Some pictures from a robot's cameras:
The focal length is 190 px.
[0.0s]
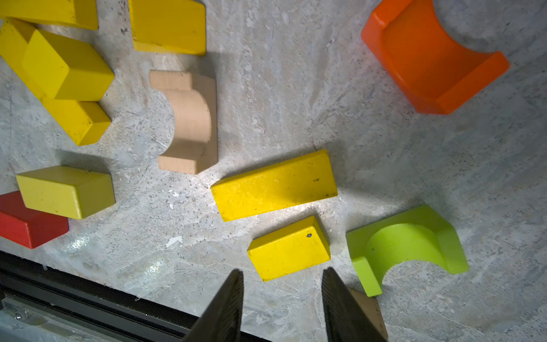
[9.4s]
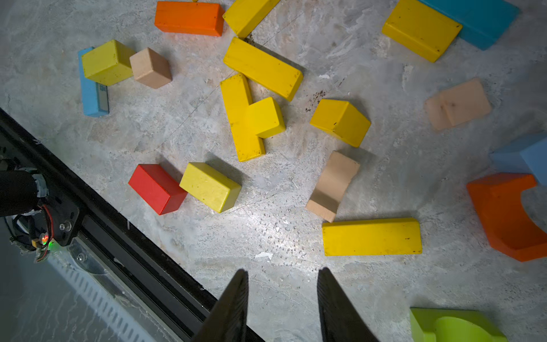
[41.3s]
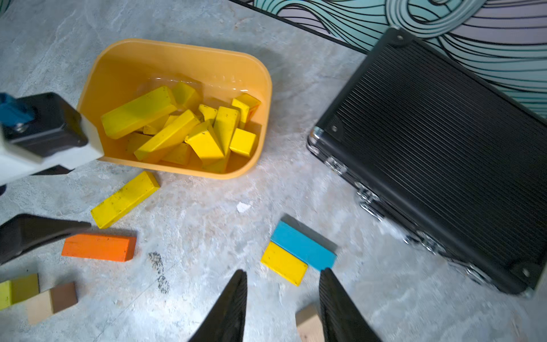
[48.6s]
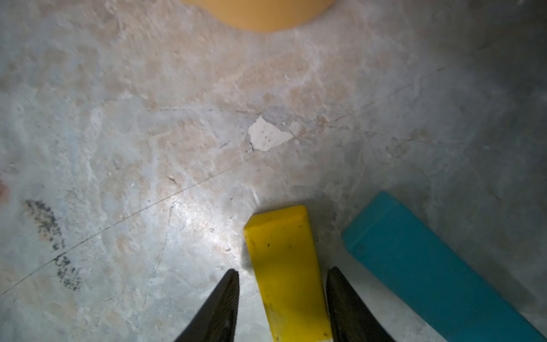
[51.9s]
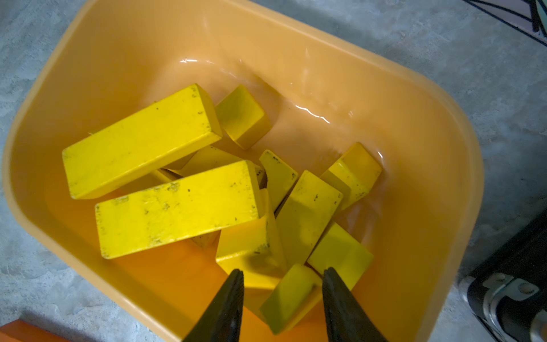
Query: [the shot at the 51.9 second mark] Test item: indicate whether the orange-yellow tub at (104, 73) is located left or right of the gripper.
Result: For the orange-yellow tub at (104, 73), it's left.
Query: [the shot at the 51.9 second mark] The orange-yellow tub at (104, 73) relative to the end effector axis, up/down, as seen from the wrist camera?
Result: A correction of 8.3cm up.
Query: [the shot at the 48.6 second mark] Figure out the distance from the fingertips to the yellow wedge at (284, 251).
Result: About 2.1cm.
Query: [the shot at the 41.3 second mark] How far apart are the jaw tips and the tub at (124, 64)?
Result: About 37.6cm straight-line.
